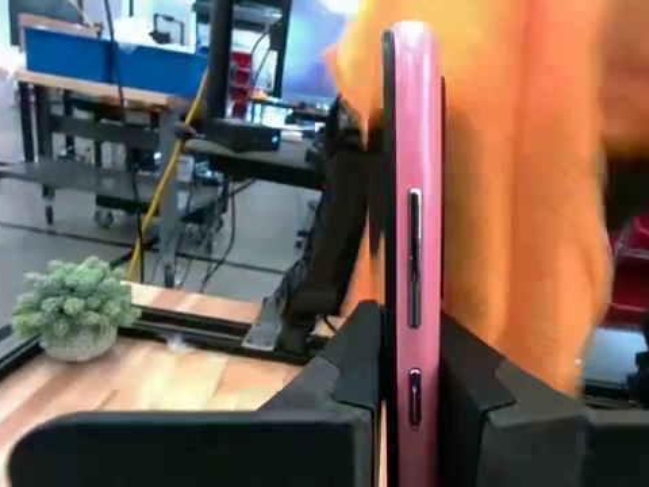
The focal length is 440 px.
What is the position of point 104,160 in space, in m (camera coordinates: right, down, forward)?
(-1.731, -0.658, 3.620)

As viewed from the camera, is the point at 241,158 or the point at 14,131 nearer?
the point at 241,158

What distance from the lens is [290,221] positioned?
4.017 m

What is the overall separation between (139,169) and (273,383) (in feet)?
10.920

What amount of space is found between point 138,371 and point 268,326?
0.214 meters

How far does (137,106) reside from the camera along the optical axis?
10.790ft

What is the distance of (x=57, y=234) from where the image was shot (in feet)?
11.167

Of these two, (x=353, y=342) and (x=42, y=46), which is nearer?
(x=353, y=342)

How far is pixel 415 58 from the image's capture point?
0.073 meters

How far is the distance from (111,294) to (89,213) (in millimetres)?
3448

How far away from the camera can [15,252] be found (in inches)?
119.84

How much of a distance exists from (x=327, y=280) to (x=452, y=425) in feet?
1.936

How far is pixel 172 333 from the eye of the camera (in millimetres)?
756

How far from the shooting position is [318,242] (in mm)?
619

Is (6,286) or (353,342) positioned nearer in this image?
(353,342)

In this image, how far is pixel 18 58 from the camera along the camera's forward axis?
2.612m

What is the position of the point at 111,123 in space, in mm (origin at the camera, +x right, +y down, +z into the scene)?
(-1546, -874, 3334)

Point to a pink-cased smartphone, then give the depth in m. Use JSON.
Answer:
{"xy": [411, 218], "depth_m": 0.074}
